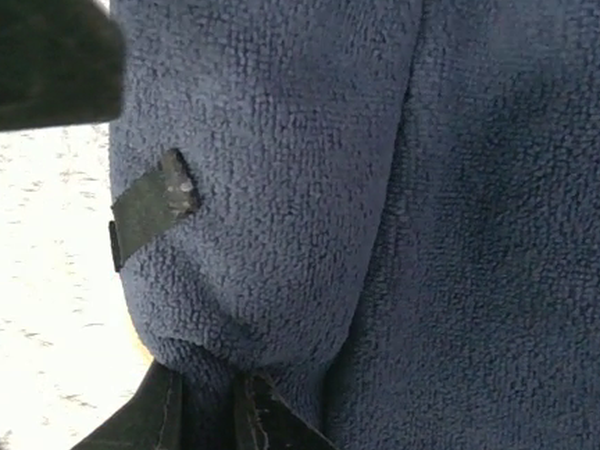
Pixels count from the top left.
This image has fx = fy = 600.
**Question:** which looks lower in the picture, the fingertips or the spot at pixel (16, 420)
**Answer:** the spot at pixel (16, 420)

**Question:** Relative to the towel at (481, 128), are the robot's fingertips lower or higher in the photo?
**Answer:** lower

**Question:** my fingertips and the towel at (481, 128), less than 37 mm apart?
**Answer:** no

